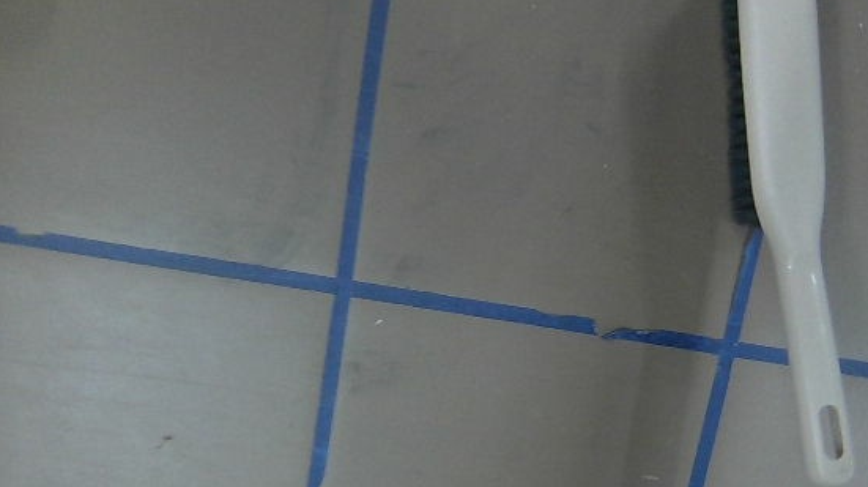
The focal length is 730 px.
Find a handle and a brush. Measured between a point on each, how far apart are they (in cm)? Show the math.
Handle: pixel (824, 426), depth ≈ 38.8 cm
Brush: pixel (772, 38), depth ≈ 36.8 cm
Difference in the image plane ≈ 20.1 cm
Depth difference = 38.8 - 36.8 = 2.0 cm
Total distance = √(difference in the image plane² + depth difference²) = √(20.1² + 2.0²) = 20.2 cm
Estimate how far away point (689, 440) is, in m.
0.460
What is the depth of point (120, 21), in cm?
40.0
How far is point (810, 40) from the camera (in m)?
0.368
